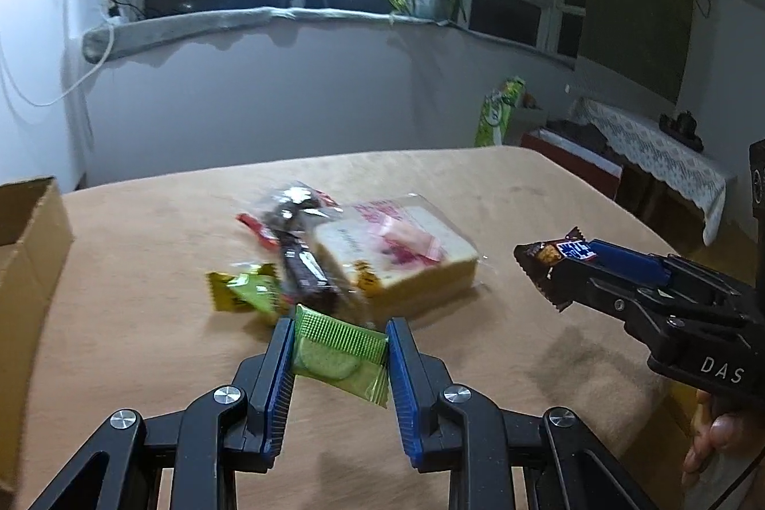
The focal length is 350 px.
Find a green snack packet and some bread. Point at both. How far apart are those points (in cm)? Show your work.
Green snack packet: pixel (338, 360), depth ≈ 10.5 cm
Bread: pixel (406, 257), depth ≈ 22.1 cm
Gap in the image plane ≈ 4.9 cm
Depth gap = 22.1 − 10.5 = 11.6 cm
Straight-line distance = √(gap in the image plane² + depth gap²) = √(4.9² + 11.6²) = 12.6 cm
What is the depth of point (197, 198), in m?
0.331
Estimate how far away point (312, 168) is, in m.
0.401
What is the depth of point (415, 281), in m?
0.214
